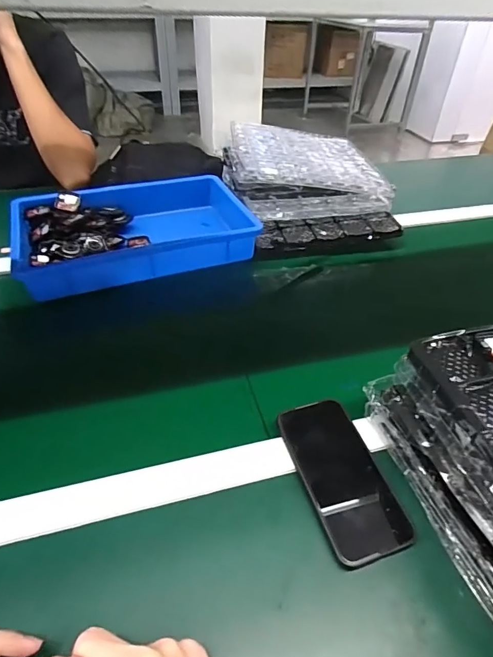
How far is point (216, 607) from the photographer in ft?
1.090

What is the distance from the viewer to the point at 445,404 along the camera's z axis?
0.345m

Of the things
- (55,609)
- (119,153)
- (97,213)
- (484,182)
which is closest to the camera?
(55,609)

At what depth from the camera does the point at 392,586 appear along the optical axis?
34.2cm

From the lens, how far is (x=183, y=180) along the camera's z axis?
80.4 cm

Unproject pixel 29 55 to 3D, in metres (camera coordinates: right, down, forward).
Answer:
(-0.395, -0.500, 0.766)

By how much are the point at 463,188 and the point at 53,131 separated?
2098mm

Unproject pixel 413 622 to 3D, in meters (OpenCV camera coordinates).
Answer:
(0.135, 0.237, 0.323)

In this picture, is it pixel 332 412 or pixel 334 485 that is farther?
pixel 332 412

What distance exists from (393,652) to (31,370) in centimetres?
124.8

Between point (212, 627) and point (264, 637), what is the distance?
0.042 metres

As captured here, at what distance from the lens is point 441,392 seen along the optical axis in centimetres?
34.9

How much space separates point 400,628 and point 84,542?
0.913ft

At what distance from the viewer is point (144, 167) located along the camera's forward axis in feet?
2.606

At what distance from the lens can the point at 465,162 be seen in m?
2.130

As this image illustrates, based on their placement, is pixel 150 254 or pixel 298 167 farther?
pixel 298 167

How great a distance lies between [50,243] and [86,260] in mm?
104

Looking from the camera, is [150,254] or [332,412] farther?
[150,254]

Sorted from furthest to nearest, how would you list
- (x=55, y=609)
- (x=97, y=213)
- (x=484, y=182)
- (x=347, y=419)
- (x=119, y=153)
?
(x=484, y=182) > (x=119, y=153) > (x=97, y=213) > (x=347, y=419) > (x=55, y=609)

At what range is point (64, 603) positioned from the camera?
0.347m

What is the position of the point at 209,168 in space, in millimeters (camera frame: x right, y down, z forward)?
(-76, -333, 859)

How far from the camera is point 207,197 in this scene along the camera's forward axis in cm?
83.3

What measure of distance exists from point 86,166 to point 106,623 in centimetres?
80.4
